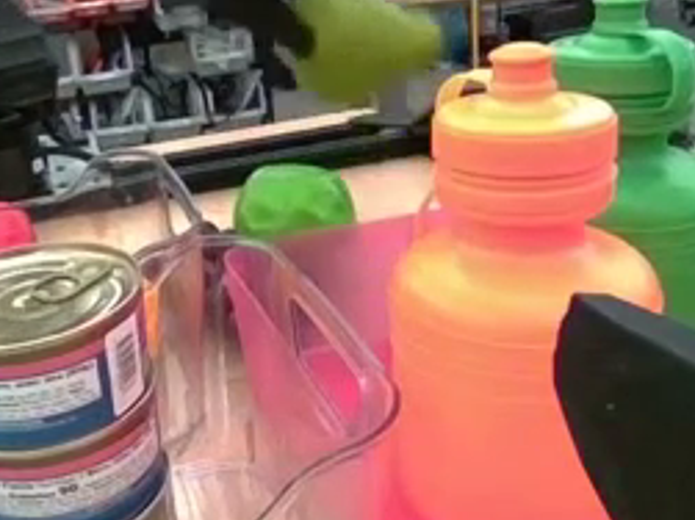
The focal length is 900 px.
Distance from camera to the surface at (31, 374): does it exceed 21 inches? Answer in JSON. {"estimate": false}
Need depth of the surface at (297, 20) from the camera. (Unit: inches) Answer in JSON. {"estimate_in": 21.3}
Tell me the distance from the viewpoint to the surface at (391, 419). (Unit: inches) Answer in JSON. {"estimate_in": 11.2}
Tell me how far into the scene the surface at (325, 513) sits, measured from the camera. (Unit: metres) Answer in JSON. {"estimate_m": 0.346}
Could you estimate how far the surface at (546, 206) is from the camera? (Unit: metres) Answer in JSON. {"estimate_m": 0.253}
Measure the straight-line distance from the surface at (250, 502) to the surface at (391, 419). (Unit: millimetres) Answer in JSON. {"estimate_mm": 136}
